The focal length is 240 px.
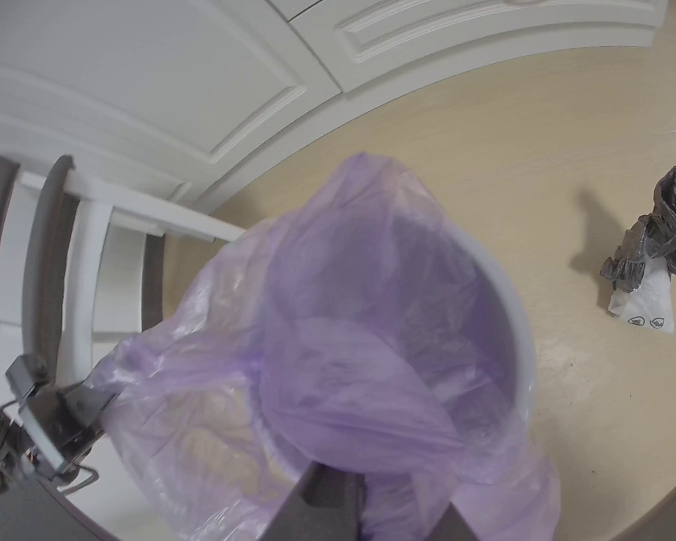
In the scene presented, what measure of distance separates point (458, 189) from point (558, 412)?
14.88 inches

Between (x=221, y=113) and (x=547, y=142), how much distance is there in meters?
0.609

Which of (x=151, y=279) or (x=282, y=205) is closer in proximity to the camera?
(x=282, y=205)

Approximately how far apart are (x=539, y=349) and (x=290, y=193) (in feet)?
1.918

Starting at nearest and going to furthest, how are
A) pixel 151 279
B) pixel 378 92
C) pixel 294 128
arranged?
pixel 378 92
pixel 294 128
pixel 151 279

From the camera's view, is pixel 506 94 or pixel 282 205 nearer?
pixel 506 94

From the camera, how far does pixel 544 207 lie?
0.923ft

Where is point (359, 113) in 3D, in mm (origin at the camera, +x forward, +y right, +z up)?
(491, 43, 356)

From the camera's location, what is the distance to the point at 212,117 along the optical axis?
0.427 m

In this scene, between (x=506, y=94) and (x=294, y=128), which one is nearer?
(x=506, y=94)

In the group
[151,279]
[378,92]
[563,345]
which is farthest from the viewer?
[151,279]

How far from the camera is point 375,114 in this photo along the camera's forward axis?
0.481m

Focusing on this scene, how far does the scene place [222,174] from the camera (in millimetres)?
598

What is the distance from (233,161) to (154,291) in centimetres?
70.9

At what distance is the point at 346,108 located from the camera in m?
0.473

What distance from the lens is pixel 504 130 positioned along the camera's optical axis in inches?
12.96

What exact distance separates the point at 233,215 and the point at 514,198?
0.697 meters

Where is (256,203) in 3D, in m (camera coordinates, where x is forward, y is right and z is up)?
(0.636, -0.222, 0.183)

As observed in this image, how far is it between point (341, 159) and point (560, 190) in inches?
16.60

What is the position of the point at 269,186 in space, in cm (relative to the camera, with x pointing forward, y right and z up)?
(62.0, -18.3, 22.3)

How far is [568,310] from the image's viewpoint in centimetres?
24.1

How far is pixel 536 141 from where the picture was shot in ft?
0.973

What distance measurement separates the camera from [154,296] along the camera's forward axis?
0.885m
